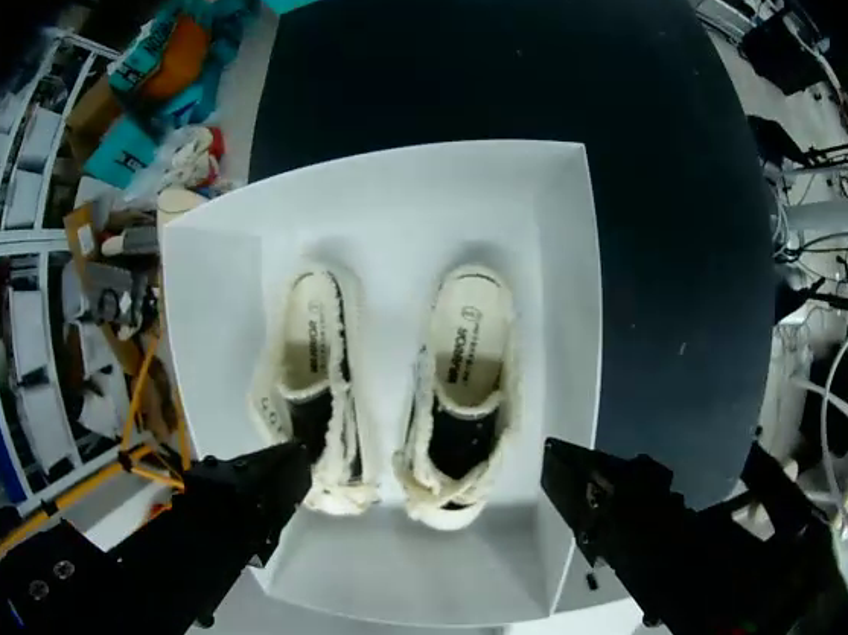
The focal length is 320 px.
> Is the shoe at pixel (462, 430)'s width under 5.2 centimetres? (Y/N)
N
